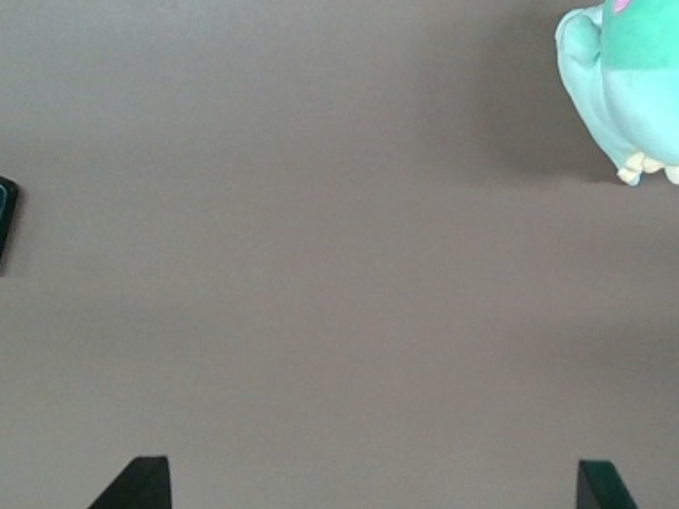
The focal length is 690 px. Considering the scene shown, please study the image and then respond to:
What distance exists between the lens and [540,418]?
0.575 metres

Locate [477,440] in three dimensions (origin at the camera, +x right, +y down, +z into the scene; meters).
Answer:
(0.120, 0.159, 0.590)

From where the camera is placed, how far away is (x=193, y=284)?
0.597m

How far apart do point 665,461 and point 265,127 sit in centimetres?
43.5

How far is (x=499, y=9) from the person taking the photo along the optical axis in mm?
498

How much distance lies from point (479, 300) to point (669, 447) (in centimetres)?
20.7

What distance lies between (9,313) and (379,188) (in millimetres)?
339

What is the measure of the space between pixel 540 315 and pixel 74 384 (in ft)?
1.339

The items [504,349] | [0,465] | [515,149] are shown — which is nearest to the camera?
[515,149]

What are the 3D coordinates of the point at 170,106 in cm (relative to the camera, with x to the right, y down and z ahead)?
(-13.1, -11.8, 56.1)

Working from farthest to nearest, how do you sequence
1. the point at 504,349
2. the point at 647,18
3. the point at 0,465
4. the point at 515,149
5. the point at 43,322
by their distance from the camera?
1. the point at 0,465
2. the point at 43,322
3. the point at 504,349
4. the point at 515,149
5. the point at 647,18

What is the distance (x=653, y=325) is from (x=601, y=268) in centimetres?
6.5

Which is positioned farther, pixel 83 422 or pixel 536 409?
pixel 83 422

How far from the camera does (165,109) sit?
22.14 inches

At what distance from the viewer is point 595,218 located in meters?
0.525

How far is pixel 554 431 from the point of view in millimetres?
576

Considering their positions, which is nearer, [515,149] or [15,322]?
[515,149]

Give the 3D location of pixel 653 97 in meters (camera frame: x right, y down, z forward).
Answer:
(0.167, -0.084, 0.347)

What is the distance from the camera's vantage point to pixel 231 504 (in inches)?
25.41

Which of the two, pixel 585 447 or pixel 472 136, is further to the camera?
pixel 585 447

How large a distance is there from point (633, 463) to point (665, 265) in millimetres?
177

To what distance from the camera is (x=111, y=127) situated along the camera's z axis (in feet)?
1.882

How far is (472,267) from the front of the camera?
21.72 inches
